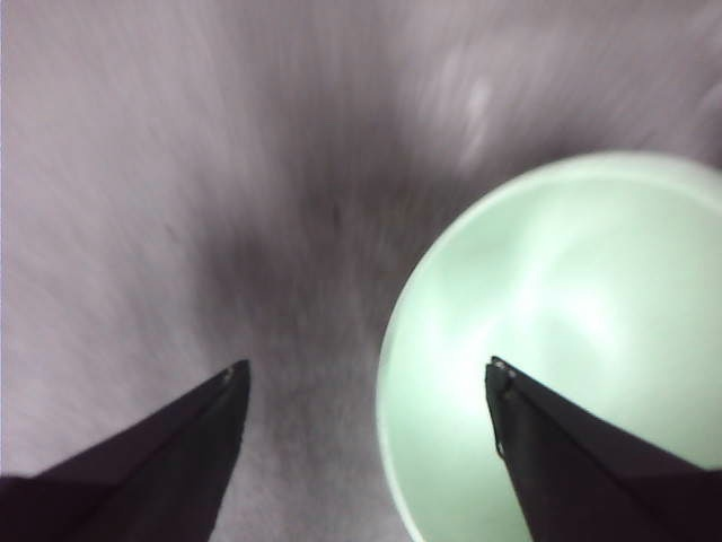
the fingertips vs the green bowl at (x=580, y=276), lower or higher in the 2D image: lower
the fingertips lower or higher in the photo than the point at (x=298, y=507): higher
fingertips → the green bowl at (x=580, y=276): 12 cm
